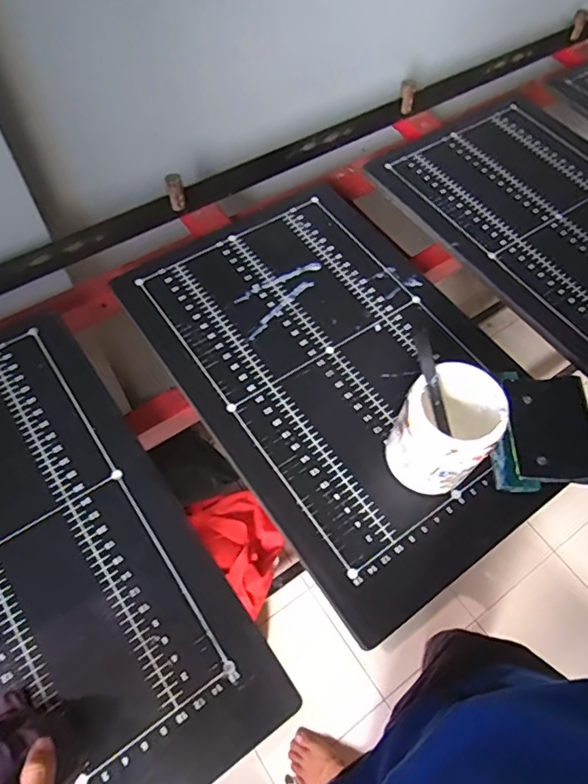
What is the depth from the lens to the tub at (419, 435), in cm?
60.1
